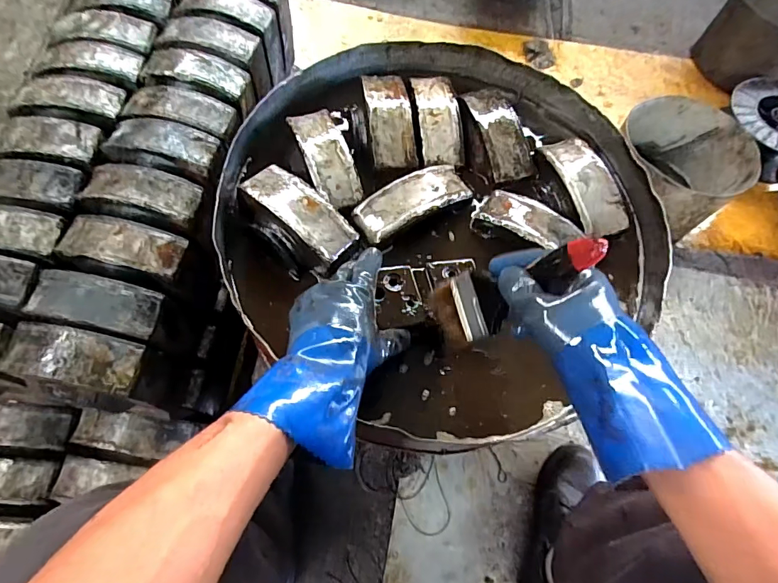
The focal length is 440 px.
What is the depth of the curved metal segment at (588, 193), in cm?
59.0
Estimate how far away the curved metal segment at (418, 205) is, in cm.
57.0
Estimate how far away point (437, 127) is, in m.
0.615
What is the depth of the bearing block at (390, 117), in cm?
61.7
